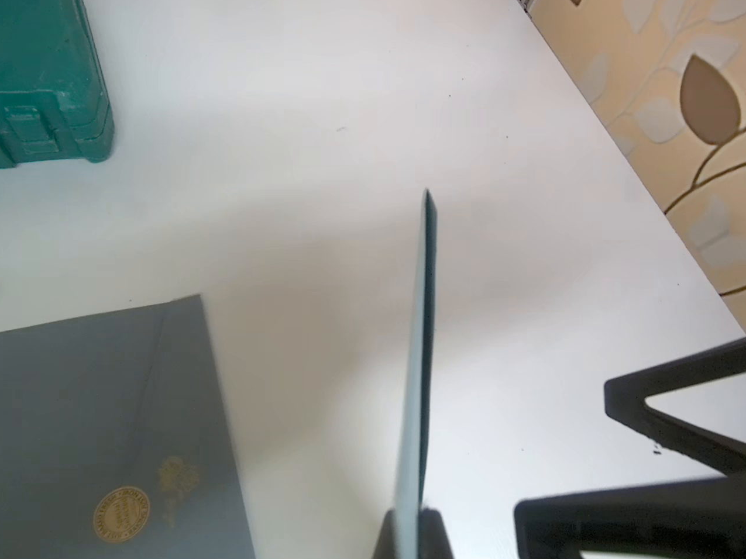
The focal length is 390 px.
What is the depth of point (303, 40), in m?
0.40
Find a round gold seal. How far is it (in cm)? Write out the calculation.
Location: (120, 518)
Edge pixels: (104, 497), (138, 531)
Apparent size = √((138 - 104)² + (531 - 497)²) = 48 px
Actual size ≈ 2.5 cm
Depth = focal length · actual size / apparent size = 390 · 2.5 / 48 = 20.3 cm
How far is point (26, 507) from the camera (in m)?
0.20
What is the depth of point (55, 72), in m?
0.23
